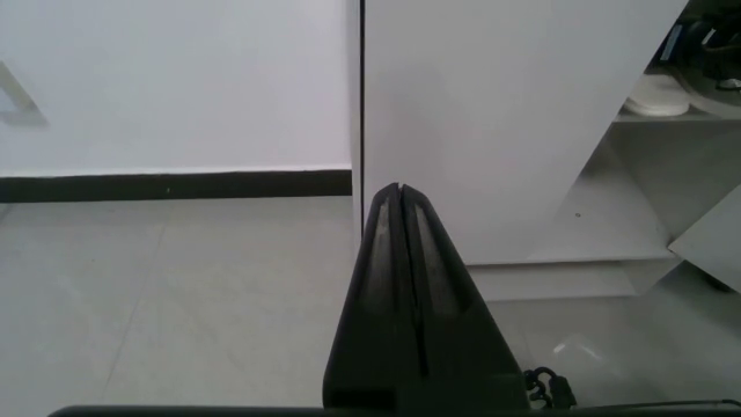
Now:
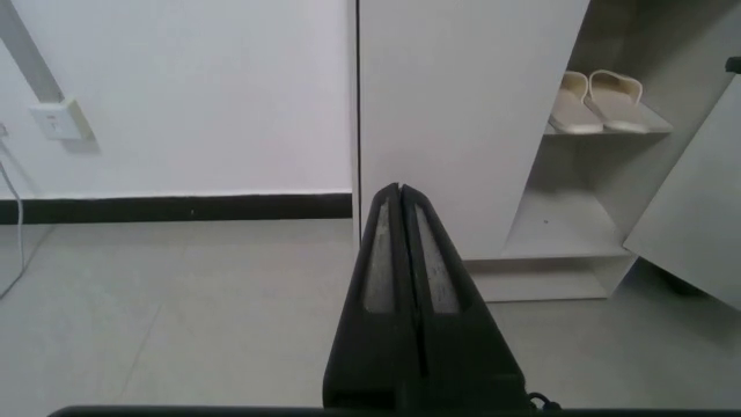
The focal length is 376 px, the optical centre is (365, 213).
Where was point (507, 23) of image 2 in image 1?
out of view
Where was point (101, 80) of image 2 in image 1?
[29, 33]
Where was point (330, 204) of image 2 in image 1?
[327, 180]
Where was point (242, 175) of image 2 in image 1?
[222, 149]
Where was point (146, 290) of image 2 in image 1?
[118, 285]
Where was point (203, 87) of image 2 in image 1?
[163, 44]
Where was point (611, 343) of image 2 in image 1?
[640, 351]
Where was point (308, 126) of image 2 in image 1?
[298, 93]
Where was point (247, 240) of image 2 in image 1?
[231, 224]
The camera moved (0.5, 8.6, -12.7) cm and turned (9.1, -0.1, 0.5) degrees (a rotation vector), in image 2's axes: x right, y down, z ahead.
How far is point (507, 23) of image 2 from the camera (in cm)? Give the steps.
Match in image 1: out of view, so can't triangulate
Depth by eye ≈ 44.0 cm
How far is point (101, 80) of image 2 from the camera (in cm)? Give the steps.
Match in image 1: (29, 33)
Lens distortion: small
Corrected for the turn = (29, 33) rotated by (-9.1, 0.1, -0.5) degrees = (49, 105)
Disparity in x = 49 − 101 = -52 px
Pixels from centre = 49 − 365 = -316 px
Depth = (focal length × move right − pixels from centre × move ahead) / disparity = (376 × 0.5 − (-316) × (-12.7)) / (-52) = (188 − 4013.2) / (-52) = -3825.2 / (-52) = 73.6 cm
